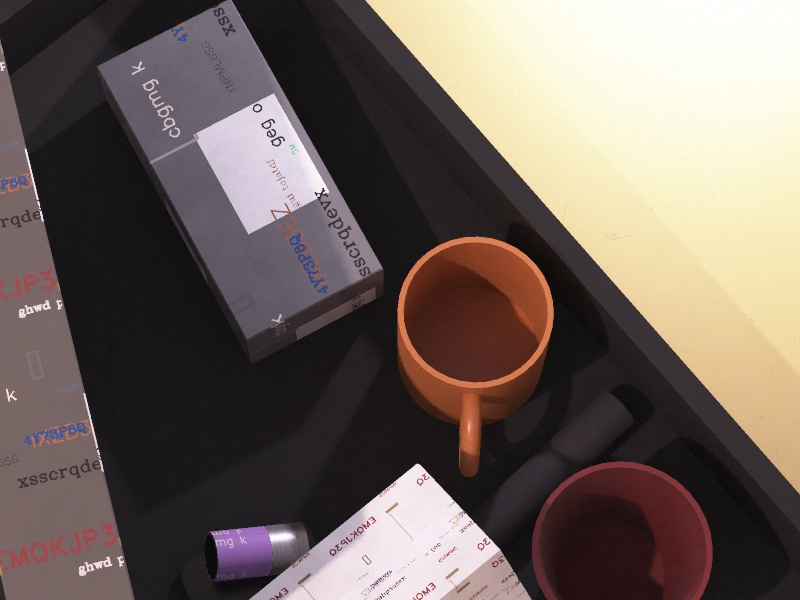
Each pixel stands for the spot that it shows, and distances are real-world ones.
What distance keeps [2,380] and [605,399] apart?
37.3 centimetres

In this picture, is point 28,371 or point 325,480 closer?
point 28,371

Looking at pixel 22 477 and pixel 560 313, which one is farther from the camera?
pixel 560 313

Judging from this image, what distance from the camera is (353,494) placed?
57.26 inches

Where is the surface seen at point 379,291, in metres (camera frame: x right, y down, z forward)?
(-0.011, -0.005, 1.469)

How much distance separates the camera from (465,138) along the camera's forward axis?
1.428m

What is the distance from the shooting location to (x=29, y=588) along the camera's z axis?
3.829ft

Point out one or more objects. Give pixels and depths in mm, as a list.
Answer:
- battery (254, 551): 1405 mm

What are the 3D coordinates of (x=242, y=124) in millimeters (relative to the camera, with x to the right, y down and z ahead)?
(-84, -93, 1446)

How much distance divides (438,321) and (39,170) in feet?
0.775

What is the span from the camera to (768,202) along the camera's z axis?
1.498 metres

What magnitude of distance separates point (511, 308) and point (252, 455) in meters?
0.161

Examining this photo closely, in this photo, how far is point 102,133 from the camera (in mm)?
1504

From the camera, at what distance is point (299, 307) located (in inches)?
55.97

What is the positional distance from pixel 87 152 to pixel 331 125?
136mm

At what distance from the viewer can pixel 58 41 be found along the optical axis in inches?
59.72

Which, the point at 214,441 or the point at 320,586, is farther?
the point at 214,441

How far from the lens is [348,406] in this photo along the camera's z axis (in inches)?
57.72
